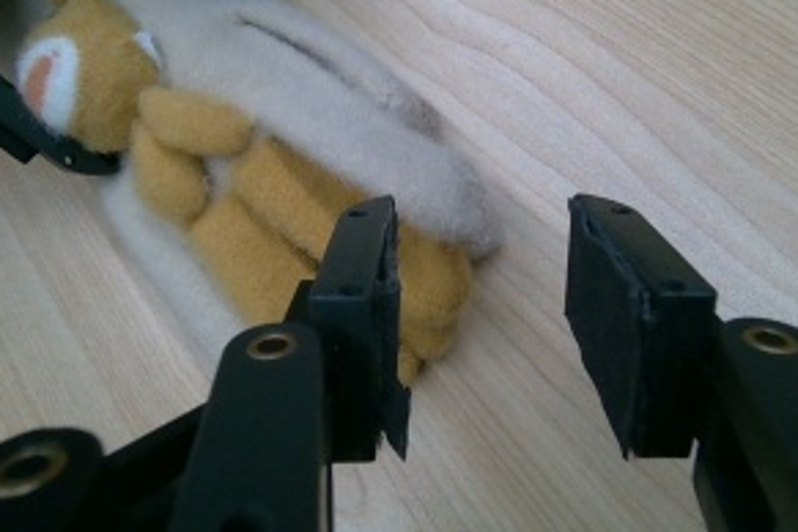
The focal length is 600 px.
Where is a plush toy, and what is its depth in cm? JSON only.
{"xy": [264, 127], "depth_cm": 14.8}
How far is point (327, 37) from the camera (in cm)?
16.7
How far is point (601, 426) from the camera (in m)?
0.15
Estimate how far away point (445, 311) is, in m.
0.14
